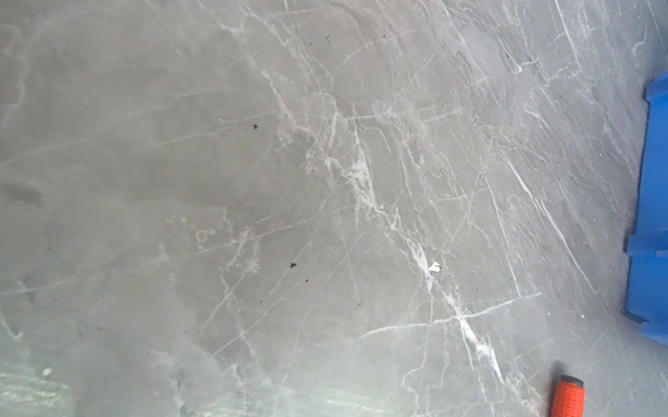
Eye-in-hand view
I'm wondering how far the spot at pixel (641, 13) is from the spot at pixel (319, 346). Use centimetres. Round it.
Best guess: 40 cm.
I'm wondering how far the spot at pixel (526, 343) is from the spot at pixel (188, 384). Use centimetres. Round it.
Best guess: 20 cm.
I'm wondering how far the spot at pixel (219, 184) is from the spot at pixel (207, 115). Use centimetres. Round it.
Best guess: 3 cm.
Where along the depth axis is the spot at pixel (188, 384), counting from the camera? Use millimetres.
The depth is 203 mm.
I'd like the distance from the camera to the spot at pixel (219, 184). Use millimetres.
Estimated at 215 mm.
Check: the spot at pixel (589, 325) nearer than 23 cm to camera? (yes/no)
no
